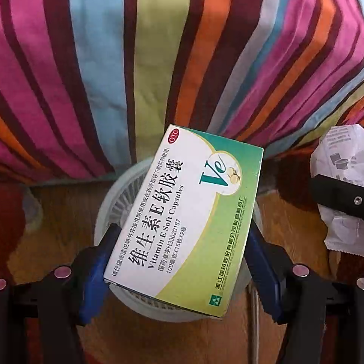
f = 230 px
Query: Would you mind estimating how wide the green-and-white cardboard medicine box at [185, 217] is? Round it. Tell me briefly.
Result: My estimate is 0.05 m.
